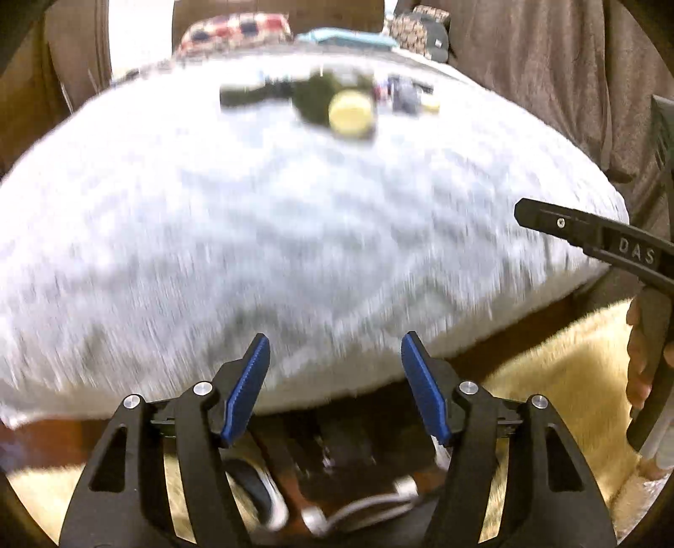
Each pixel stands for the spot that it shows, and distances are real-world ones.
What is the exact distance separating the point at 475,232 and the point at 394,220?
6.4 centimetres

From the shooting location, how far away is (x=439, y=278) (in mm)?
164

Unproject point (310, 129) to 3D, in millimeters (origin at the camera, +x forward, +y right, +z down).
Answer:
(209, -24, -129)

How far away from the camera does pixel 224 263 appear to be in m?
0.124

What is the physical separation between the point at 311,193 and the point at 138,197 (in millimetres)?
123

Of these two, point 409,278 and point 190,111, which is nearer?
point 409,278

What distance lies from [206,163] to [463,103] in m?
0.476

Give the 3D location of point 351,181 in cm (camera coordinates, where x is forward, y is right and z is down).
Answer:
(16.5, 1.0, -5.9)

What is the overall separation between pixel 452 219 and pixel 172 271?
0.171 meters

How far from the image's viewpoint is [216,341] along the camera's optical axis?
0.130 m

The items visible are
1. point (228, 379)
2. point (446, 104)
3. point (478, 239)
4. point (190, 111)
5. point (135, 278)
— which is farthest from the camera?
point (446, 104)

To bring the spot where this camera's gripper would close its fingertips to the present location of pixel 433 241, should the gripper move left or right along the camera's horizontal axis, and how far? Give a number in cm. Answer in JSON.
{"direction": "right", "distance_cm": 6.1}

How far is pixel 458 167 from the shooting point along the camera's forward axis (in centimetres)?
19.5

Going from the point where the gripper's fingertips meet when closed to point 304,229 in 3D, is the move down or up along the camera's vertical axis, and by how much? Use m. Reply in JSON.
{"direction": "up", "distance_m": 0.058}

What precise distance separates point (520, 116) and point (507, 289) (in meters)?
0.705

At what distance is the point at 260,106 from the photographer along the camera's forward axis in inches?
9.31

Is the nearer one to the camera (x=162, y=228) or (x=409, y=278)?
(x=162, y=228)

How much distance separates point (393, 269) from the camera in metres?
0.153

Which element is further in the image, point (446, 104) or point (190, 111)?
point (446, 104)

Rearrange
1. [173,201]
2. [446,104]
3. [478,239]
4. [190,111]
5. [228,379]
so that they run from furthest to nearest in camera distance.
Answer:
[446,104]
[190,111]
[478,239]
[173,201]
[228,379]

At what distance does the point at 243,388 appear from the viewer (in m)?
0.077

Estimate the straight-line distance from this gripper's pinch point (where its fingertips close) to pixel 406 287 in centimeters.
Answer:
5.7

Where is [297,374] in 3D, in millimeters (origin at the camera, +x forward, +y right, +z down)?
(158, -26, 67)

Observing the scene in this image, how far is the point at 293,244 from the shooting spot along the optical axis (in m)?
0.135

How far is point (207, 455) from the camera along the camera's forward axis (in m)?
0.046

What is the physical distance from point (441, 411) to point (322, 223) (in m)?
0.111

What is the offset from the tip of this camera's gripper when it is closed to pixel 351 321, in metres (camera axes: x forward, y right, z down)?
(0.023, 0.009, -0.005)
